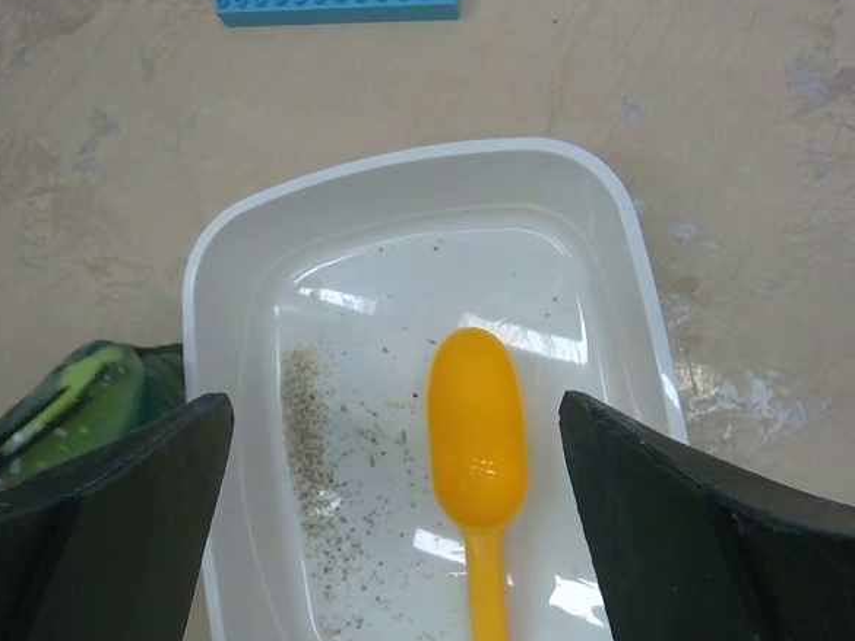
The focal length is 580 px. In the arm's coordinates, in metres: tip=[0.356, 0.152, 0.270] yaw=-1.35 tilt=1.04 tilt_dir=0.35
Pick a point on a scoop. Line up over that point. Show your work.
Scoop: at (472, 393)
Going straight down, the gripper lands at: (467, 415)
Error right in the picture: about 0.003 m
Error up in the picture: about 0.014 m
Picture right, in the arm's axes = (cos(yaw), sin(yaw)) = (cos(-1.35), sin(-1.35)) = (0.219, -0.976)
Picture up, in the arm's axes = (-sin(yaw), cos(yaw)) = (0.976, 0.219)
Move = error right * picture right + error up * picture up = 0.003 * (0.219, -0.976) + 0.014 * (0.976, 0.219) = (0.014, 0.000) m
New position = tip + move = (0.356, 0.152) + (0.014, 0.000) = (0.370, 0.152) m
Length of the move = sqrt(0.014^2 + 0.000^2) = 0.014 m
Already lined up (within 0.02 m)? 0.014 < 0.02, so yes
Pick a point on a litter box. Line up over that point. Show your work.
Litter box: at (331, 279)
Going straight down, the gripper lands at: (467, 415)
Error right in the picture: about -0.103 m
Error up in the picture: about 0.100 m
Picture right, in the arm's axes = (cos(yaw), sin(yaw)) = (cos(-1.35), sin(-1.35)) = (0.219, -0.976)
Picture up, in the arm's axes = (-sin(yaw), cos(yaw)) = (0.976, 0.219)
Move = error right * picture right + error up * picture up = -0.103 * (0.219, -0.976) + 0.100 * (0.976, 0.219) = (0.075, 0.122) m
New position = tip + move = (0.356, 0.152) + (0.075, 0.122) = (0.431, 0.274) m
Length of the move = sqrt(0.075^2 + 0.122^2) = 0.143 m
Already lined up (within 0.02 m)? 0.143 >= 0.02, so no
